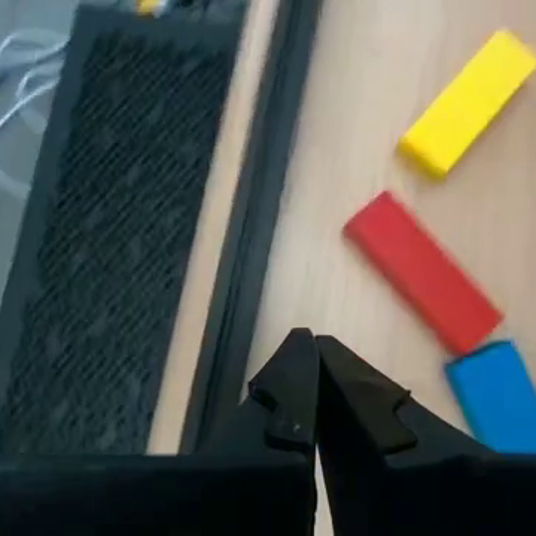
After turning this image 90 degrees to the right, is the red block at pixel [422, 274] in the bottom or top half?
bottom
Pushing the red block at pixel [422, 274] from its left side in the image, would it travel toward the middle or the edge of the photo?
the edge
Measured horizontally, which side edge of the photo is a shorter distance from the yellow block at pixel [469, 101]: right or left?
right
